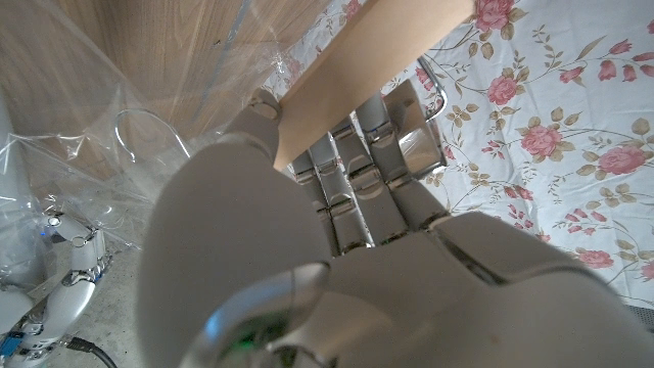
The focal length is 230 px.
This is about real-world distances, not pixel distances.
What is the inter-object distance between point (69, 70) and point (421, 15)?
0.402m

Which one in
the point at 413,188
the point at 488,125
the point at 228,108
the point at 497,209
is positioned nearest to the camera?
the point at 413,188

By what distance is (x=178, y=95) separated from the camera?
0.510m

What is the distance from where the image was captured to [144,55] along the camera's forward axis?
0.332 meters

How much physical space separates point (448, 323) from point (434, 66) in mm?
576

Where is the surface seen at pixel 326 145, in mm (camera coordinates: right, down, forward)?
(3, -25, 138)

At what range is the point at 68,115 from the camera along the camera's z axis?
0.353 m

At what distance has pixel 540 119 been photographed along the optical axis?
1.410ft

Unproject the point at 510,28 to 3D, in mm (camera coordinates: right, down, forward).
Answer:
(324, -256, 391)

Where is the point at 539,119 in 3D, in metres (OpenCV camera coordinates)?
(0.412, -0.124, 0.431)

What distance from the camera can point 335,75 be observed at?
0.348 feet

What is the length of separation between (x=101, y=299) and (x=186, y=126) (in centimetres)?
56.9

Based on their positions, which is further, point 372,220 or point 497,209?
point 497,209

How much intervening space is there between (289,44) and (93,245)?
581 millimetres

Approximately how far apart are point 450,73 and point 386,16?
0.495 metres

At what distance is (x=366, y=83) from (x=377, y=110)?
15mm

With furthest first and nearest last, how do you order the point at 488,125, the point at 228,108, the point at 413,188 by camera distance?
the point at 228,108 → the point at 488,125 → the point at 413,188

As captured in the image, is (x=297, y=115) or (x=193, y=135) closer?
(x=297, y=115)

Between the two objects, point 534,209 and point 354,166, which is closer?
point 354,166

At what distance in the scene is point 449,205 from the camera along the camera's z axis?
0.662 m

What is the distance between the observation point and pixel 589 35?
34.3 cm

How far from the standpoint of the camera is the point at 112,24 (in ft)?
0.842

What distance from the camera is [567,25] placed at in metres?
0.351
